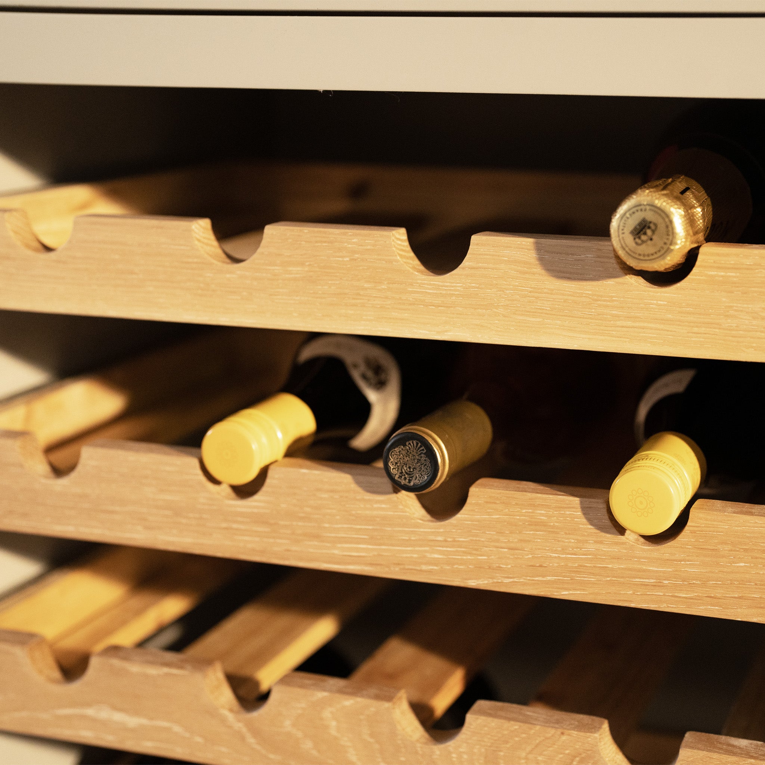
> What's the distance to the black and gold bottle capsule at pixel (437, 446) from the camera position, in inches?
19.1 inches
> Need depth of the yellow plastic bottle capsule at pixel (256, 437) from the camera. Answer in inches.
19.7 inches
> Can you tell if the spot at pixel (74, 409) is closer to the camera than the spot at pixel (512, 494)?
nope
